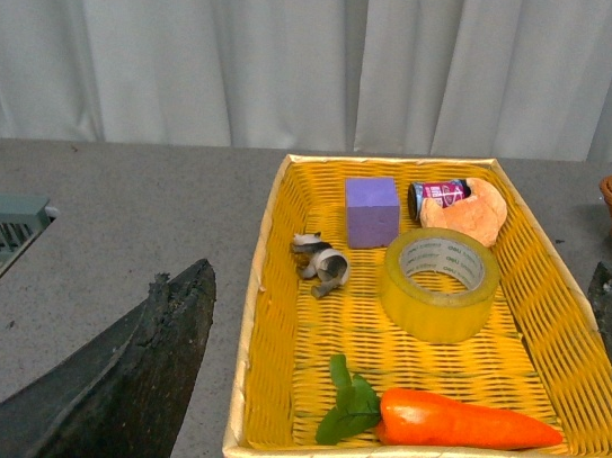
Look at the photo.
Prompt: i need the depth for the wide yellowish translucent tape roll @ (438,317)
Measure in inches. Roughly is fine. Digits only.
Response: 16

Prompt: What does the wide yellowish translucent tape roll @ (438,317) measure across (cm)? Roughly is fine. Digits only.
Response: 10

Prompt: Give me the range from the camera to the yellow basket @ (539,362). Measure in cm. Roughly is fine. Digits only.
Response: 40

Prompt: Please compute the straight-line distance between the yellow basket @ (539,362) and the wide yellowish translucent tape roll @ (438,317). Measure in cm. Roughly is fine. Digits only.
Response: 10

